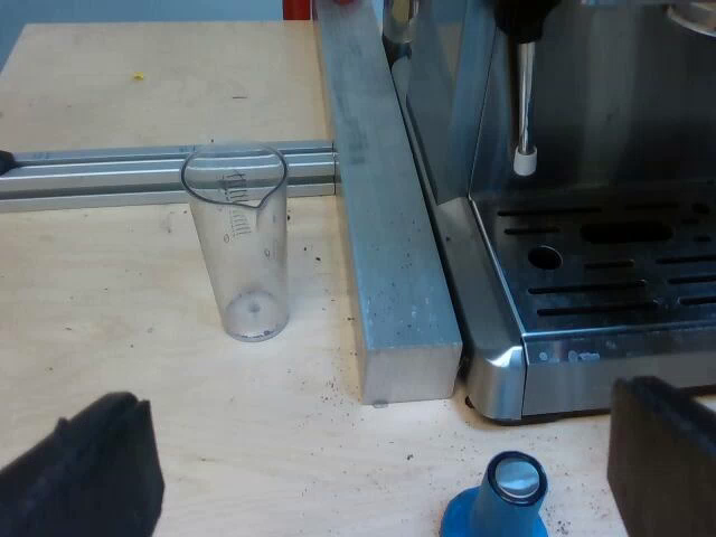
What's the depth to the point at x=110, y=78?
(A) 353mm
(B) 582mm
B
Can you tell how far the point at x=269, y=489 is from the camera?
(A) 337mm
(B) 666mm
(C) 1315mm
A
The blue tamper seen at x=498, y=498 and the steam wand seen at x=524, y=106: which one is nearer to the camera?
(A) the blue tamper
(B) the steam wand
A
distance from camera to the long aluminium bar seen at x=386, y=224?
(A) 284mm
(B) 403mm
B
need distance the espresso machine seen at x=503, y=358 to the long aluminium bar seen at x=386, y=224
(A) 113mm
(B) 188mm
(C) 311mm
A
